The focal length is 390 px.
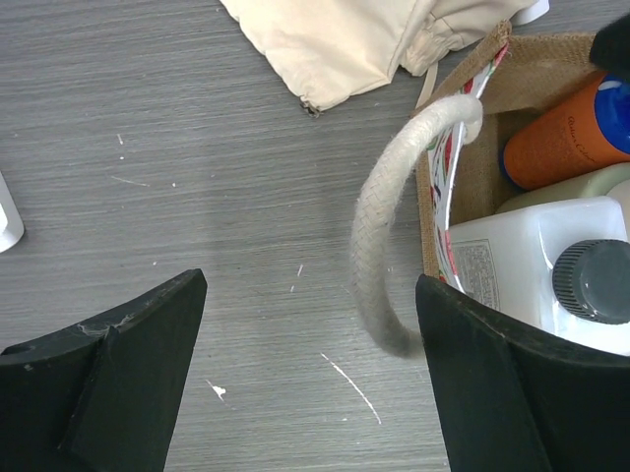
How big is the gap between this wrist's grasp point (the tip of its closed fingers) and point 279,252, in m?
0.194

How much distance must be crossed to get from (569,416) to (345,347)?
0.282m

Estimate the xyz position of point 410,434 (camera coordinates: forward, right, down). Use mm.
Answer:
(329, 82, 169)

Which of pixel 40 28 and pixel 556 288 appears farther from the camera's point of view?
pixel 40 28

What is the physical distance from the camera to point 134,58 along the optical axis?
0.355m

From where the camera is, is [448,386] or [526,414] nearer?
[526,414]

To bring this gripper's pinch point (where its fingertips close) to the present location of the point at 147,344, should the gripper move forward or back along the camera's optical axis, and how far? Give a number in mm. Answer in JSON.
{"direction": "back", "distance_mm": 51}

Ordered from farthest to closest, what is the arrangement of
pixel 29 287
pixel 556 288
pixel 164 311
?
1. pixel 29 287
2. pixel 556 288
3. pixel 164 311

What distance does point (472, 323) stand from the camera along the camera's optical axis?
9.8 cm

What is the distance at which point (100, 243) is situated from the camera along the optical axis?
34.9 centimetres

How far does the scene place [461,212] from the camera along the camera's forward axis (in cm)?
33.4

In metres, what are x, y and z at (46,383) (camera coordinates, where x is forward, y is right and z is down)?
(0.062, -0.043, 0.023)

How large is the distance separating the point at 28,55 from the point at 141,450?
1.358 ft

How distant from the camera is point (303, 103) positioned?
326 mm

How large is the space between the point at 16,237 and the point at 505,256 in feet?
1.275

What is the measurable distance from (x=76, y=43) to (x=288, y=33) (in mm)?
202

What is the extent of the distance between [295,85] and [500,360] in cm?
29.8

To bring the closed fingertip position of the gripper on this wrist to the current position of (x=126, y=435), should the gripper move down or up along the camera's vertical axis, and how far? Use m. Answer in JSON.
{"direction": "down", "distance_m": 0.029}

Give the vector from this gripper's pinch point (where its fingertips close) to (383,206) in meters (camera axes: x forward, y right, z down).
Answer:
(-0.034, 0.023, -0.027)

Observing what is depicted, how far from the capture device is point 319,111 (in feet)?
1.096

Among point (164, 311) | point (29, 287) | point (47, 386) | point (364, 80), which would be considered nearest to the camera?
point (47, 386)

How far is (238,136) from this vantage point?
0.348 meters

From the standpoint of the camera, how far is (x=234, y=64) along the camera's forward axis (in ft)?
1.149

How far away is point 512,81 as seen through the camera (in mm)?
228

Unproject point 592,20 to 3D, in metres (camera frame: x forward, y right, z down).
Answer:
(0.338, 0.245, -0.193)

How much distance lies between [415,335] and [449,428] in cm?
3.2
